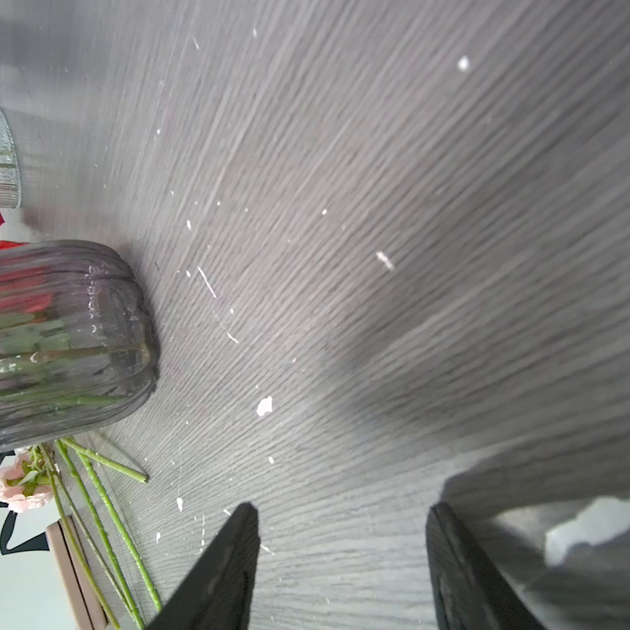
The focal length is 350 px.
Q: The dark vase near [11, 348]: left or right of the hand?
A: left
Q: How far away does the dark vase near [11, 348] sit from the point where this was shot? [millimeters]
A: approx. 158 mm
